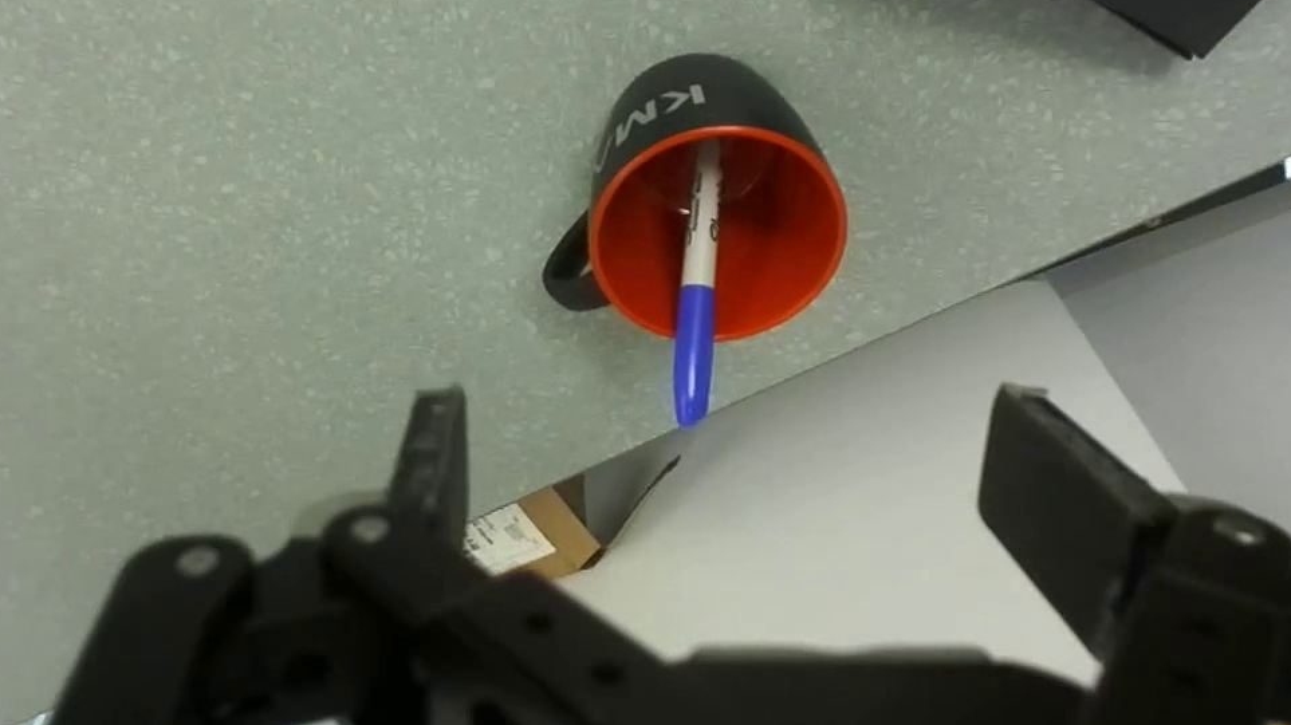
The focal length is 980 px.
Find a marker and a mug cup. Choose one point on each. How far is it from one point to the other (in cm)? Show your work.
Marker: at (696, 283), depth ≈ 35.5 cm
Mug cup: at (795, 241), depth ≈ 36.9 cm
Offset across the image ≈ 4.3 cm
Depth offset = 36.9 − 35.5 = 1.4 cm
Distance = √(offset across the image² + depth offset²) = √(4.3² + 1.4²) = 4.5 cm
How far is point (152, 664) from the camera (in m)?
0.09
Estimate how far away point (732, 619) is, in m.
0.76
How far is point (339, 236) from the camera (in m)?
0.45
